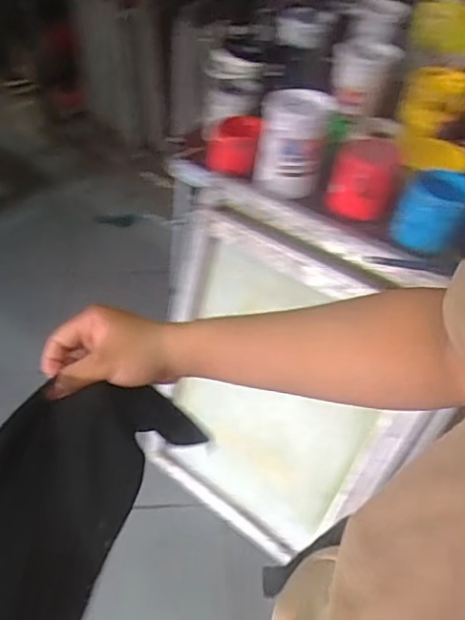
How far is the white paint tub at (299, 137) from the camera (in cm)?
89.5
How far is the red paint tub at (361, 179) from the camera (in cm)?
89.1
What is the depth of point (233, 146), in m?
0.93
